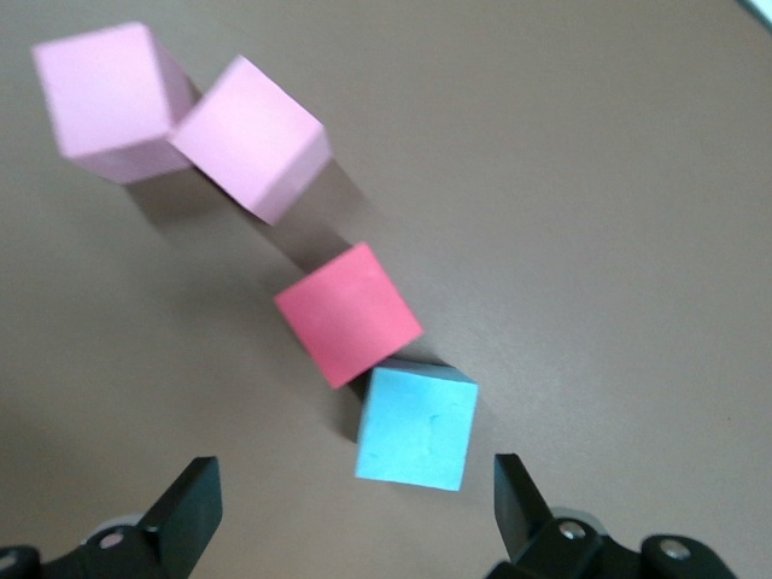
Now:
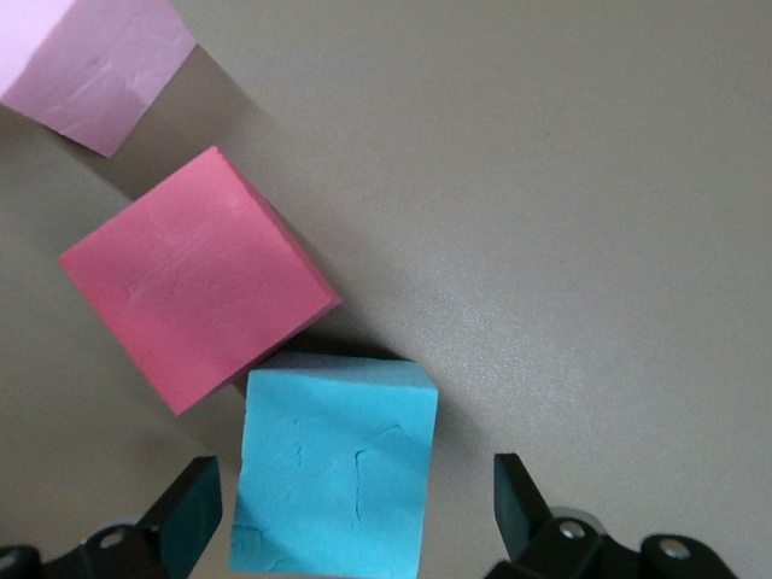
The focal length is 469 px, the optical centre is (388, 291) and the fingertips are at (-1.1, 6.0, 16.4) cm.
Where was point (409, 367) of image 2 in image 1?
[455, 371]
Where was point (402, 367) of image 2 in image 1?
[451, 371]
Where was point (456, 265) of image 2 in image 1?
[485, 308]
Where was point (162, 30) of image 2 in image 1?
[320, 157]
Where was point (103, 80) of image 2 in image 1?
[287, 188]
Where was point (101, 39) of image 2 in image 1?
[294, 169]
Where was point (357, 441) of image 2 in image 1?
[432, 410]
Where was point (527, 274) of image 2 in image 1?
[530, 316]
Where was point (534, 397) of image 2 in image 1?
[529, 395]
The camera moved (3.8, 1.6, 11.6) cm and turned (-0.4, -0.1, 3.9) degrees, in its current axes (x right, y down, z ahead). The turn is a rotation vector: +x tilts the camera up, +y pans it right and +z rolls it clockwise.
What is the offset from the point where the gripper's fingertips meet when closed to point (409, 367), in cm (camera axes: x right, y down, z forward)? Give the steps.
Same point in image 1: (455, 371)
Lens distortion: small
With the camera's turn undone = (455, 371) rotated by (0.4, 0.1, -3.9) degrees = (461, 363)
Parallax in x = 461 - 409 = 52 px
Pixels from centre = 461 - 388 = 73 px
Depth = (focal length · move right - pixels from centre · move ahead) / parallax = (469 · 3.8 - 73 · 11.6) / 52 = (1782.2 - 846.8) / 52 = 935.4 / 52 = 18.0 cm
Right of the camera = (x - centre x) · depth / focal length = (409 - 388) · 18.0 / 469 = 0.8 cm
Down from the camera = (y - centre y) · depth / focal length = (367 - 291) · 18.0 / 469 = 2.9 cm
From the fingertips = (right, down, depth) - fingertips = (0.8, 2.9, 18.0) - (-1.1, 6.0, 16.4) = (1.9, -3.1, 1.6) cm
Would the fingertips close on that exact spot? no
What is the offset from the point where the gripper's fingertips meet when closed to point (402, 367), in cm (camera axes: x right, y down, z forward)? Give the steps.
Same point in image 1: (451, 371)
Lens distortion: small
With the camera's turn undone = (451, 371) rotated by (0.4, 0.1, -3.9) degrees = (457, 363)
Parallax in x = 457 - 402 = 55 px
Pixels from centre = 457 - 388 = 69 px
Depth = (focal length · move right - pixels from centre · move ahead) / parallax = (469 · 3.8 - 69 · 11.6) / 55 = (1782.2 - 800.4) / 55 = 981.8 / 55 = 17.9 cm
Right of the camera = (x - centre x) · depth / focal length = (402 - 388) · 17.9 / 469 = 0.5 cm
Down from the camera = (y - centre y) · depth / focal length = (367 - 291) · 17.9 / 469 = 2.9 cm
From the fingertips = (right, down, depth) - fingertips = (0.5, 2.9, 17.9) - (-1.1, 6.0, 16.4) = (1.6, -3.1, 1.5) cm
Would the fingertips close on that exact spot? no
